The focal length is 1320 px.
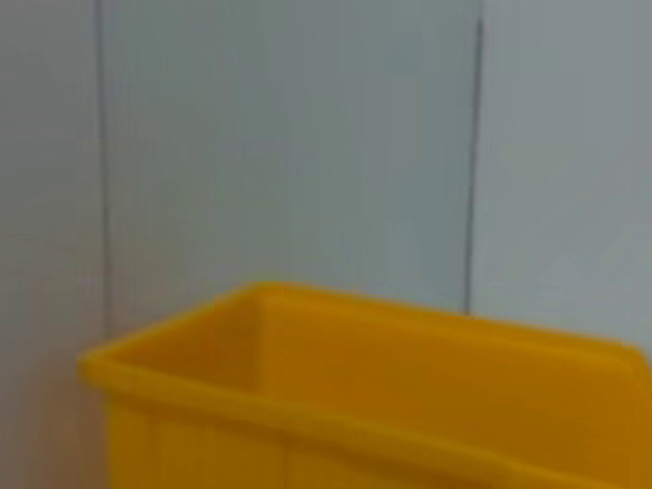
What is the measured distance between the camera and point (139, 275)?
0.616m

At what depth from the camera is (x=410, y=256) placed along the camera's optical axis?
880 millimetres

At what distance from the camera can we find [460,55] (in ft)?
2.972

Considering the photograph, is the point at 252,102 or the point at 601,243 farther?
the point at 601,243

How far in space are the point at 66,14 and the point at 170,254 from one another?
0.458ft

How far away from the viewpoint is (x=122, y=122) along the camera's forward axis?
0.589m

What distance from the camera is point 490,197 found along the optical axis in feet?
3.094

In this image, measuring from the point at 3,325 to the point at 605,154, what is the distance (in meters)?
0.492

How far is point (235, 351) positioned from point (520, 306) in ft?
1.233

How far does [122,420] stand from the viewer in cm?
53.4

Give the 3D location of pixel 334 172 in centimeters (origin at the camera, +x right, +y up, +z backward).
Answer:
(0.5, 4.2, -77.1)

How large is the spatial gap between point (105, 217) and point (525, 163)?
41.4 centimetres

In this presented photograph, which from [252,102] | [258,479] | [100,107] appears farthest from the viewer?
[252,102]

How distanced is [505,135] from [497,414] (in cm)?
37.0

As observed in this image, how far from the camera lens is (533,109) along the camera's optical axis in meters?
0.914

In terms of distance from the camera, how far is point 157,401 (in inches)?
20.46

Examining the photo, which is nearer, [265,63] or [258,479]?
[258,479]

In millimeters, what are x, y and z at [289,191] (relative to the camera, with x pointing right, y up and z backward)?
(-20, 29, -728)

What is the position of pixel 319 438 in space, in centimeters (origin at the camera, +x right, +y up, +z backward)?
(-0.2, -7.0, -47.9)

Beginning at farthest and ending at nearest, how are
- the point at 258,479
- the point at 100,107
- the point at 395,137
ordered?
1. the point at 395,137
2. the point at 100,107
3. the point at 258,479

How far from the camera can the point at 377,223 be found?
2.724 ft

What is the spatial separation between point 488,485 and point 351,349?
0.181m

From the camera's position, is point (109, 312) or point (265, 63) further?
point (265, 63)
